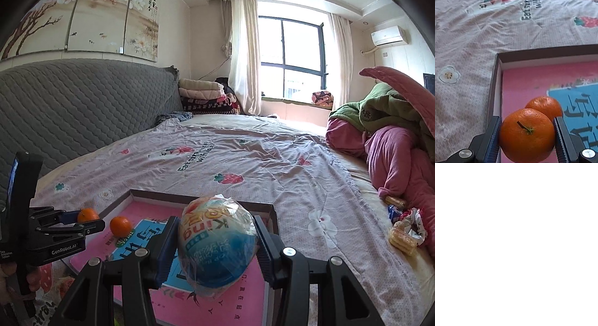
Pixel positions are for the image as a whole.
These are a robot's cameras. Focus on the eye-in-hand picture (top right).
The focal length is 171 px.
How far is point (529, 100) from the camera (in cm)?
20.7
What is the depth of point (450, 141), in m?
0.166
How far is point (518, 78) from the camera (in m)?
0.235
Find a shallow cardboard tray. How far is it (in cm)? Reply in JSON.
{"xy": [494, 80], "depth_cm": 20.1}
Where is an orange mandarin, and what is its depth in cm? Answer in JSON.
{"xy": [527, 137], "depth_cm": 9.5}
